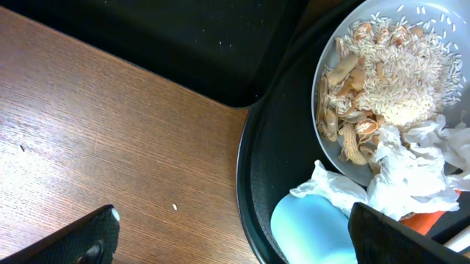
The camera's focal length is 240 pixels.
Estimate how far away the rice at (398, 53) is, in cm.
22.3
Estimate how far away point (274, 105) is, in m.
0.227
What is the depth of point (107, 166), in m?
0.233
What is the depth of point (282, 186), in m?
0.246
